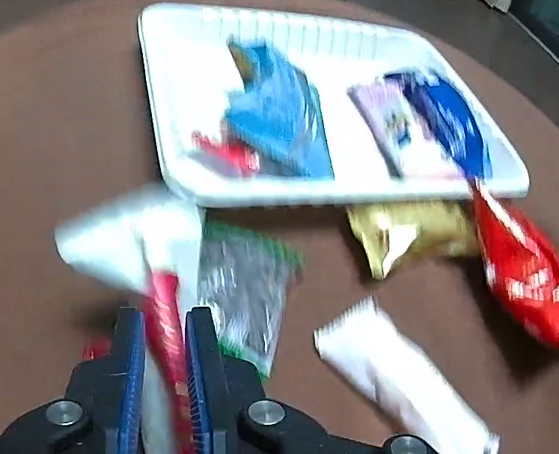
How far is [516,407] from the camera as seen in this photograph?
0.232 m

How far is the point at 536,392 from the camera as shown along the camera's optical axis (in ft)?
0.793

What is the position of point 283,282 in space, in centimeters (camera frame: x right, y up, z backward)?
(0.3, -2.8, -23.7)

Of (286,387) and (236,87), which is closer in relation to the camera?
(286,387)

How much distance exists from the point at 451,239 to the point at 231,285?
147 mm

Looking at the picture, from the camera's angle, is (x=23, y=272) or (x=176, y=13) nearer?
(x=23, y=272)

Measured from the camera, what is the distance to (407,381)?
219 mm

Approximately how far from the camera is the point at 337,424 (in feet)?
0.663

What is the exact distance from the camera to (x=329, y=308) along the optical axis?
0.239 meters

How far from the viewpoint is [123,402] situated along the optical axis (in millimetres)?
78

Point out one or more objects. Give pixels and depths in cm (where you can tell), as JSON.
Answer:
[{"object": "white tray", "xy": [327, 197], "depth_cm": 25.1}, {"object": "red bag", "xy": [525, 271], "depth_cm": 23.8}, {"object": "gold packet", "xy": [410, 231], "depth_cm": 26.3}, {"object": "green-edged clear packet", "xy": [244, 288]}, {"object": "white packet", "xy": [402, 391], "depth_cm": 21.5}]

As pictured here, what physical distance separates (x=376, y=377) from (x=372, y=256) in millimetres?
68

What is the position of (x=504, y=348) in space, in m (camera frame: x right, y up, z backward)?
(0.143, -0.074, -0.255)

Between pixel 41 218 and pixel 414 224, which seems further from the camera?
pixel 414 224

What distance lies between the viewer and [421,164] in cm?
29.7

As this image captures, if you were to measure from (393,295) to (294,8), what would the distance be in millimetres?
324

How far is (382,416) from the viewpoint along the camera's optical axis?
21.0 centimetres

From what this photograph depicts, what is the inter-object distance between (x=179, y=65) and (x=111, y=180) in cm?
12.7
